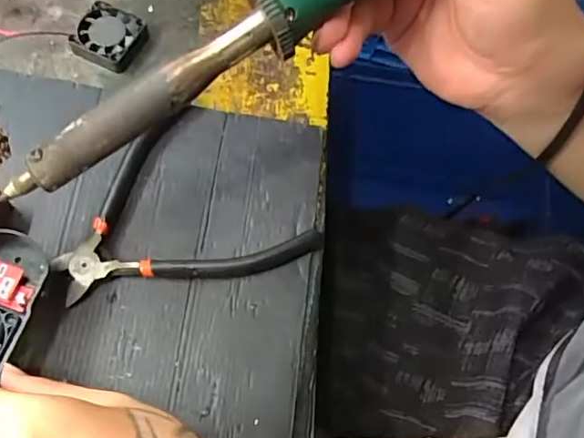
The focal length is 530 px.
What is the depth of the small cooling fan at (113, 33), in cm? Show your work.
Edge pixels: (79, 20), (139, 51)
Physical size ≈ 4.6 cm
Size in pixels = sqrt((139 - 79)^2 + (51 - 20)^2) = 68 px
Depth = focal length * physical size / size in pixels = 530 * 4.6 / 68 = 35.9 cm
